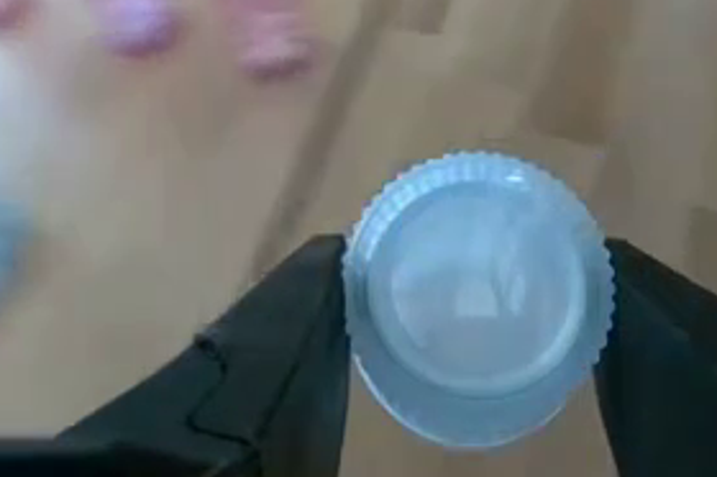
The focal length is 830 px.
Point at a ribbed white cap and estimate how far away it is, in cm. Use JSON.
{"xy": [480, 285], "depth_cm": 9.4}
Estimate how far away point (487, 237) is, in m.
0.095
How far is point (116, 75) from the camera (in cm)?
24.8
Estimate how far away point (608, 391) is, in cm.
9.5
